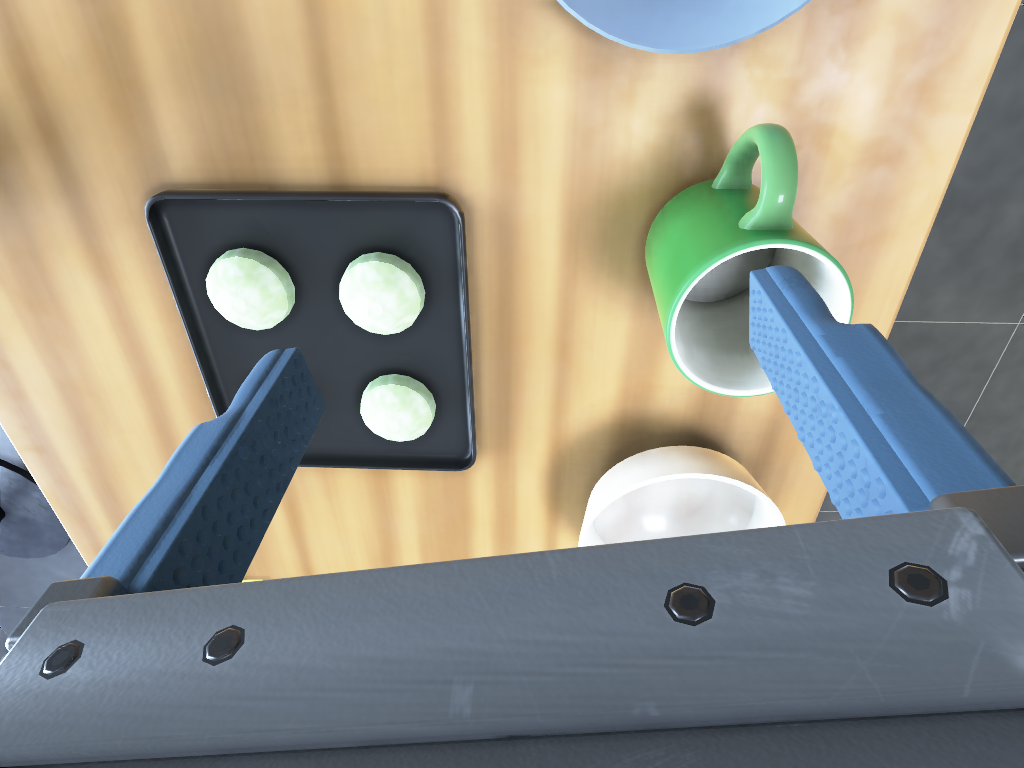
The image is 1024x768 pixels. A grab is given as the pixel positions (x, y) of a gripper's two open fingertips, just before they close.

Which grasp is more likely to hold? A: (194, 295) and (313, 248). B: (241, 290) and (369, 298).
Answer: A

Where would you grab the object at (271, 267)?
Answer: [[209, 239], [307, 318]]

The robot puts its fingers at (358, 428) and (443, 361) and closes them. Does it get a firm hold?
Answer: Yes

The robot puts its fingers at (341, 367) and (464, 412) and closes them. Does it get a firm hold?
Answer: Yes

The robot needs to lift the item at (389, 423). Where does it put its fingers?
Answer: [[351, 379], [450, 412]]

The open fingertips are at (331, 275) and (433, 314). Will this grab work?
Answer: Yes

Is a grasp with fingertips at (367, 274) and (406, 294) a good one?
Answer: No

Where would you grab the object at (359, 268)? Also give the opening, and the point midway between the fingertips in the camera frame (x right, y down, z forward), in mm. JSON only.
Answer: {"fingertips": [[332, 256], [438, 311]], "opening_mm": 69, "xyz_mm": [-75, -59, 366]}

